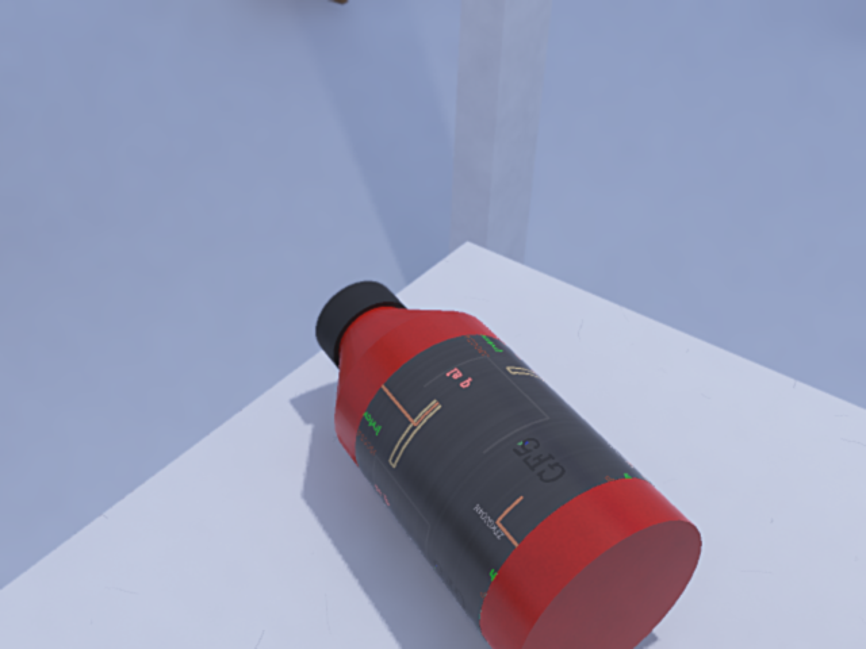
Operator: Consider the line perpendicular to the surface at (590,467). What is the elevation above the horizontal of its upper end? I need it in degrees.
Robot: 79 deg
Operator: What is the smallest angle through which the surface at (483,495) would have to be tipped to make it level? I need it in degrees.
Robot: 41 deg
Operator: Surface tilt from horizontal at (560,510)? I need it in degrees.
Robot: 18 deg
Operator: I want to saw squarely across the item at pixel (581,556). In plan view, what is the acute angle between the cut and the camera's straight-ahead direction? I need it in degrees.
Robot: 58 deg
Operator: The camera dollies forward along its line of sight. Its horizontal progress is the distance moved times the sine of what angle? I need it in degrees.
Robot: 52 deg
